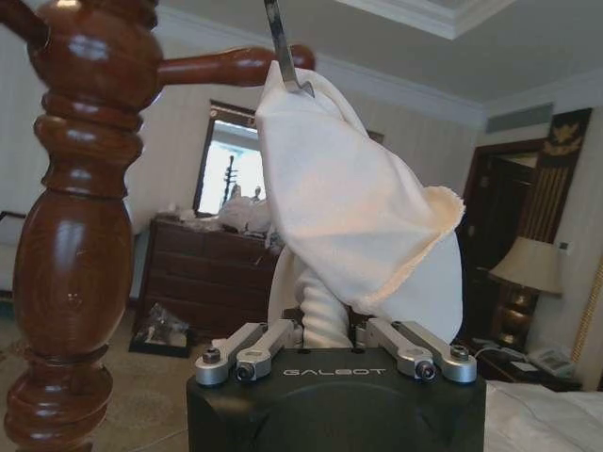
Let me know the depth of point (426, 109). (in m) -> Approximately 3.508 meters.
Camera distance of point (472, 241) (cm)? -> Around 360.1 centimeters.
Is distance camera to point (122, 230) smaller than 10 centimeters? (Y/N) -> N
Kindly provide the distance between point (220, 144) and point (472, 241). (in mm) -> Estimated: 2530 millimeters.
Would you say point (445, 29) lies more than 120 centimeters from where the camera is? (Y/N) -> Y
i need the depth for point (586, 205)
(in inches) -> The depth is 93.5 inches.
